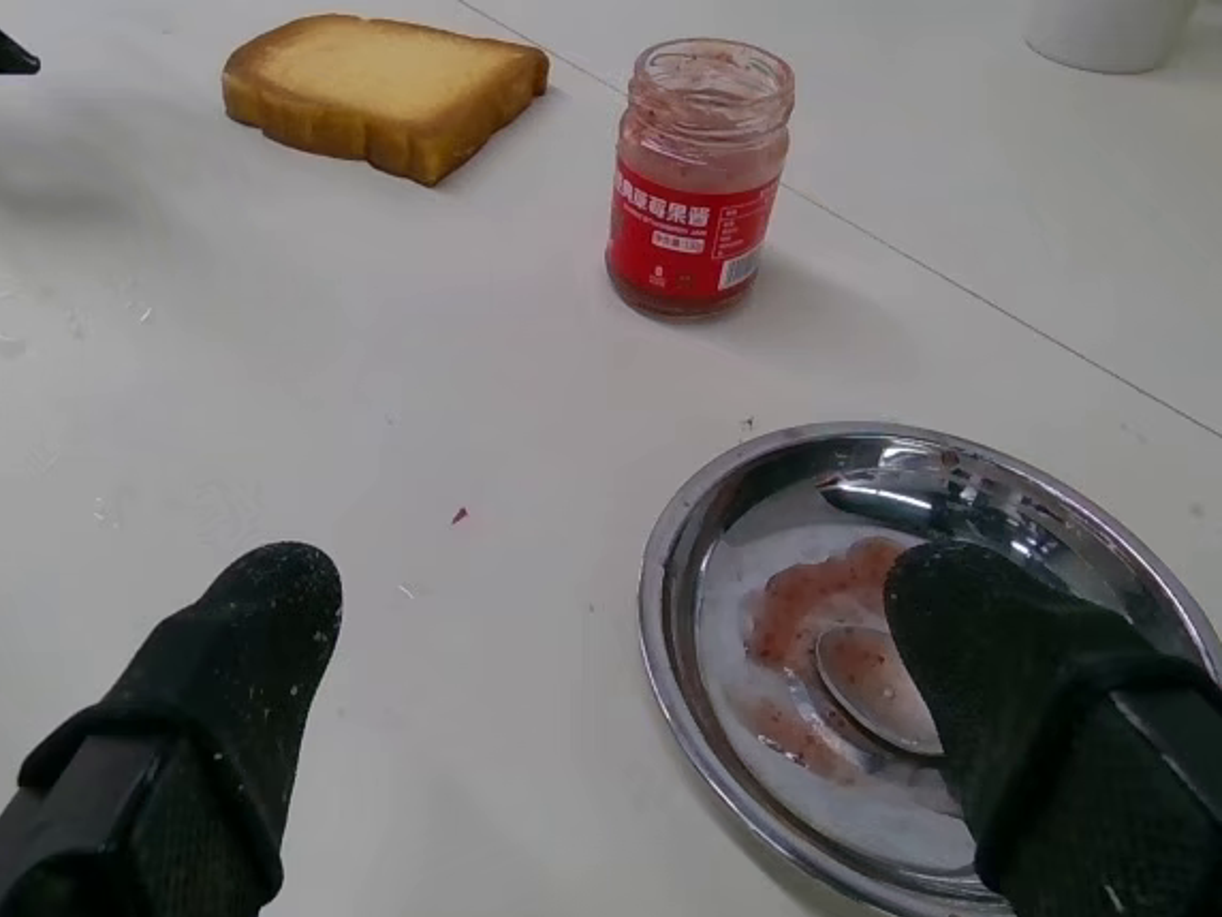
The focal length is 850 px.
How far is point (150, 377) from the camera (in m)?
0.29
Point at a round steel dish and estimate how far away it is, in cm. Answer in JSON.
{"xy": [797, 492], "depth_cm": 25.1}
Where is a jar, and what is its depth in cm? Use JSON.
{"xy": [701, 148], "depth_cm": 27.3}
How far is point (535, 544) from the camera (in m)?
0.24
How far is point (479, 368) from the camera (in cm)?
29.1
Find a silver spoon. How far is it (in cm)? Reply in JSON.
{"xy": [859, 661], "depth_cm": 21.9}
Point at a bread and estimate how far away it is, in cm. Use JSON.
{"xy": [402, 97], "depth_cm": 38.1}
